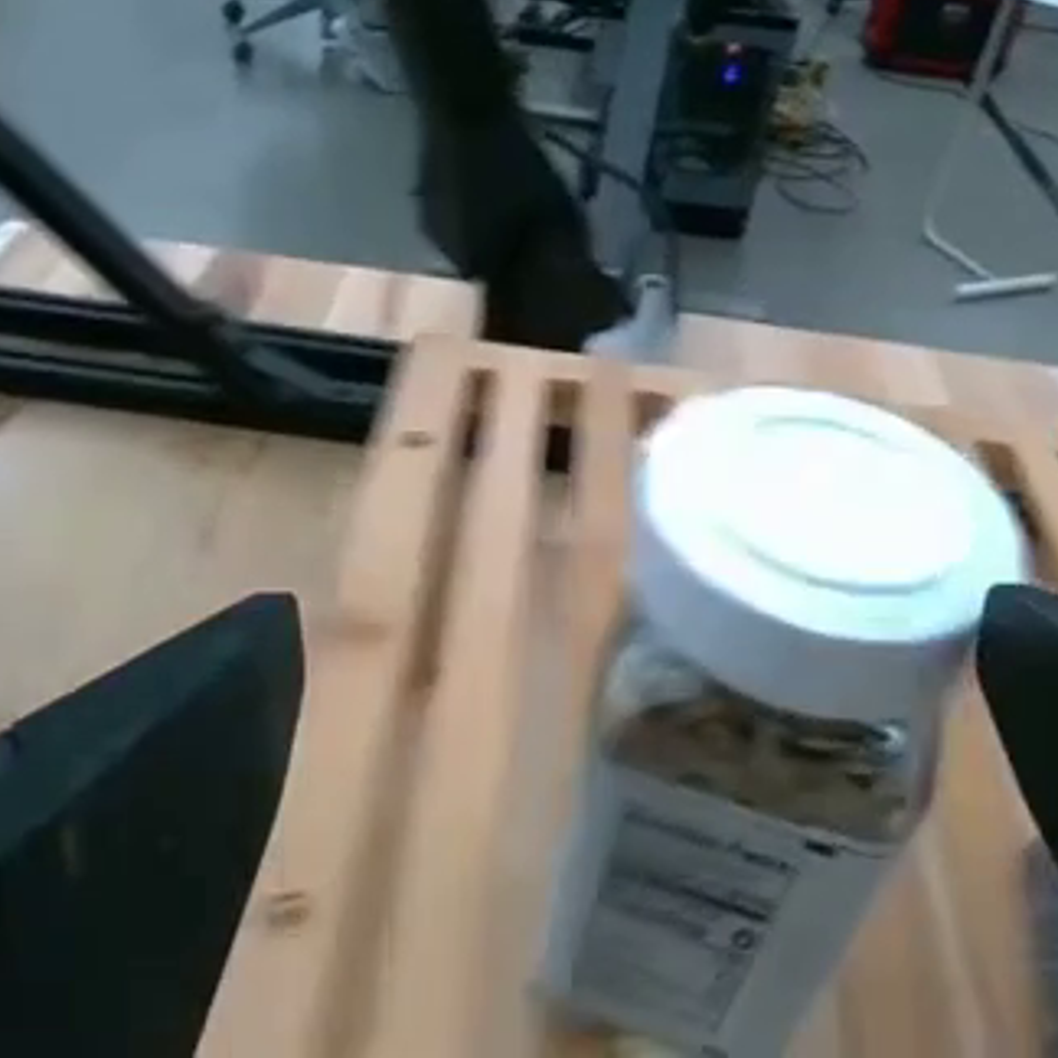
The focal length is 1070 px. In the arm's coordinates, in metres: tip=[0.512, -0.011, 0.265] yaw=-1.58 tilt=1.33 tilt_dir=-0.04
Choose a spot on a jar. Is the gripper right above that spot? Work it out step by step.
Jar: at (778, 700)
Spot straight below the gripper: below the image
Offset right in the image: about 0.015 m
Offset up in the image: about -0.001 m
Image right, in the arm's axes = (cos(yaw), sin(yaw)) = (cos(-1.58), sin(-1.58)) = (-0.009, -1.000)
Image up, in the arm's axes = (-sin(yaw), cos(yaw)) = (1.000, -0.009)
Move = offset right * image right + offset up * image up = 0.015 * (-0.009, -1.000) + (-0.001) * (1.000, -0.009) = (-0.001, -0.015) m
Target = tip + move = (0.512, -0.011) + (-0.001, -0.015) = (0.511, -0.026) m
Length of the move = sqrt((-0.001)^2 + (-0.015)^2) = 0.015 m
Lined up (within 0.02 m)? 0.015 < 0.02, so yes
